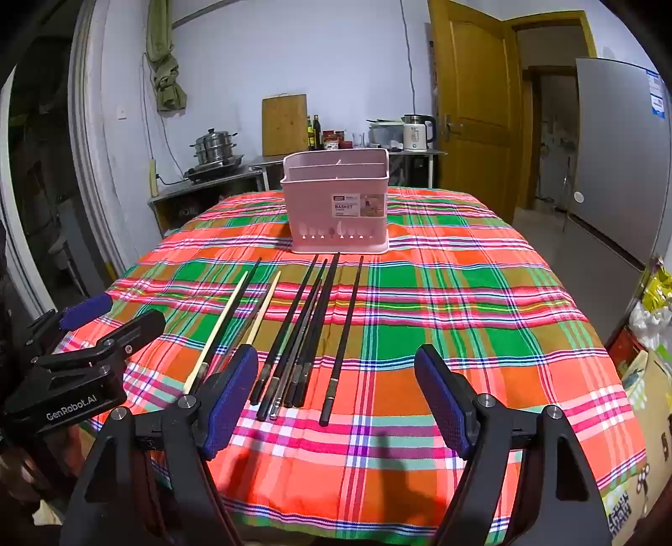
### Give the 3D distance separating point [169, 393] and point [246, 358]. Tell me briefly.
Straight line: 0.5 feet.

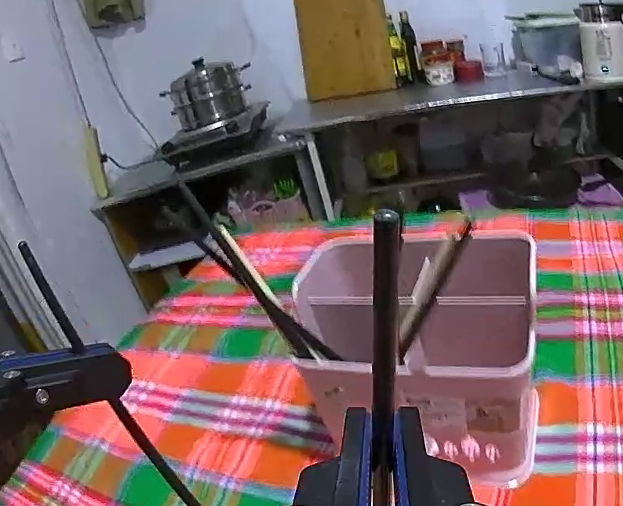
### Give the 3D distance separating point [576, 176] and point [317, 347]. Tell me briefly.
Straight line: 4.6 feet.

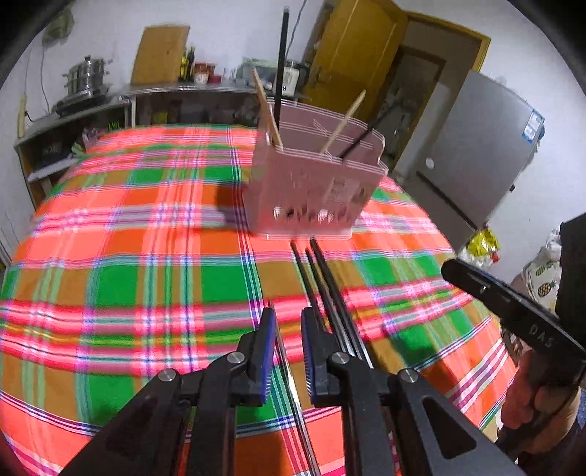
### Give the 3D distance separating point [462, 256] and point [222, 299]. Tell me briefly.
Straight line: 4.7 feet.

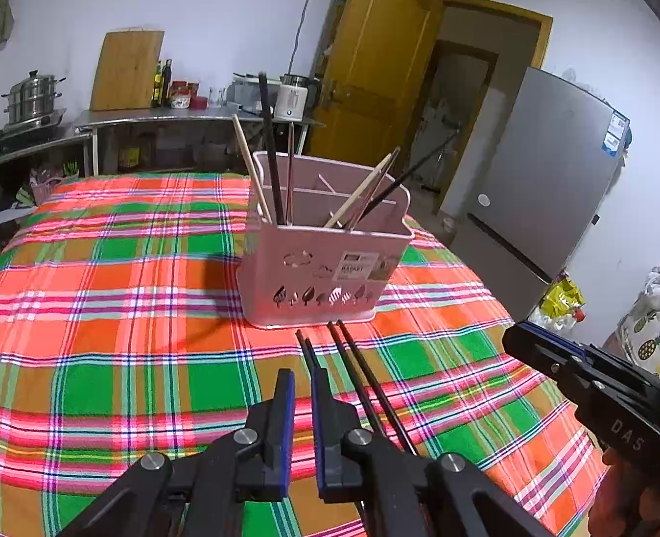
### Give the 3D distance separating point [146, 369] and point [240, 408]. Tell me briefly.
Straight line: 0.3 feet.

